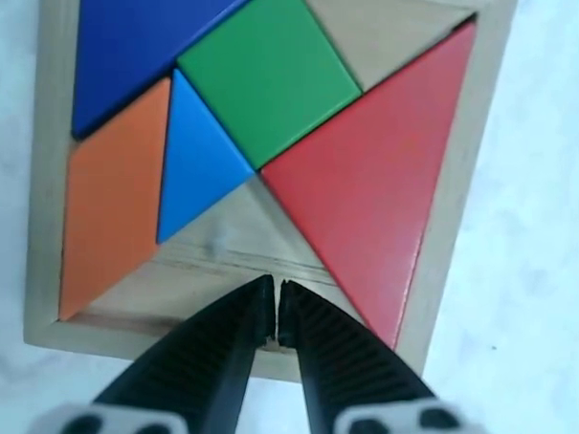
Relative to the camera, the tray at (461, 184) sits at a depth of 13 cm.
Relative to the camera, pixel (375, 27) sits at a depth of 12 cm.
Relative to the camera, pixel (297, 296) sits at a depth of 12 cm.
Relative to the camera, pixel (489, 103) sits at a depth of 13 cm.
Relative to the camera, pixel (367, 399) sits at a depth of 8 cm.
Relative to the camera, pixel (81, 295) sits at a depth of 14 cm.
